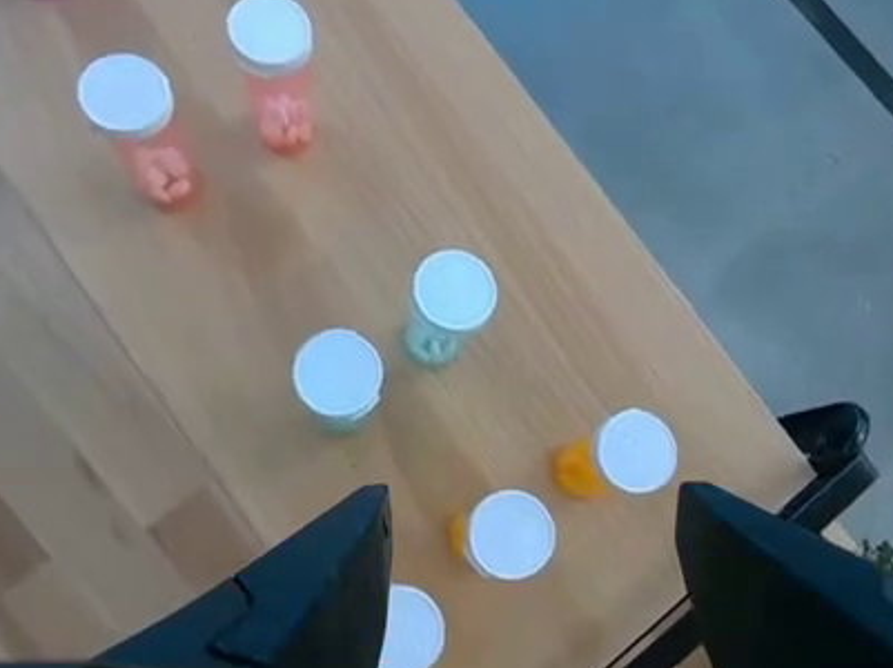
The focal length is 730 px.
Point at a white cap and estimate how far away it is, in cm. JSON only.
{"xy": [123, 85], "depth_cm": 21.8}
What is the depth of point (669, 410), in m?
0.297
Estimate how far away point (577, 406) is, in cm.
29.0
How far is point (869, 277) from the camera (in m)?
1.537
